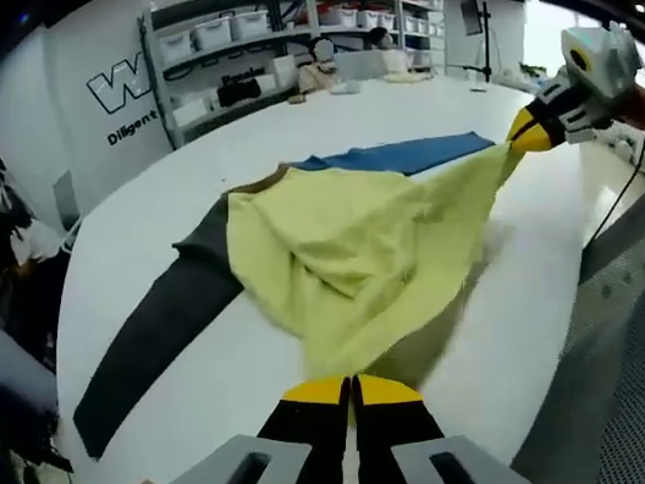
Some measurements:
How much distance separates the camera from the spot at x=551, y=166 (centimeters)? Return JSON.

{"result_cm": 37.0}

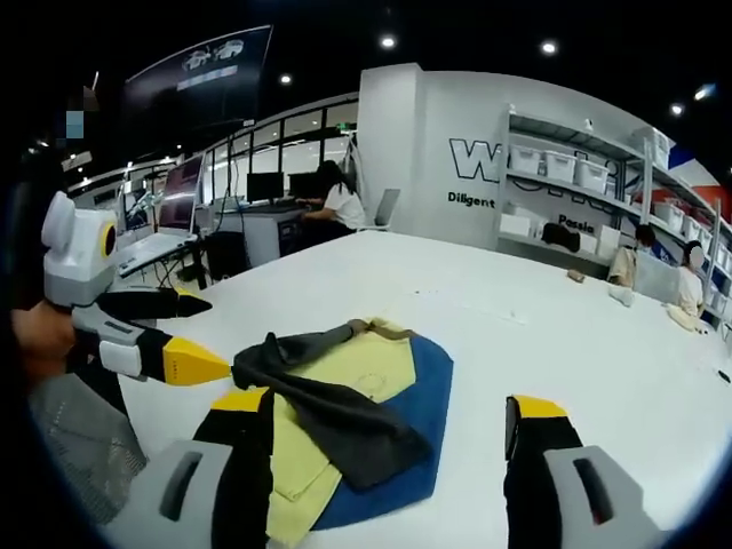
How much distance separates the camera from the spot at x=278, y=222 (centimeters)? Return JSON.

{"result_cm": 202.3}

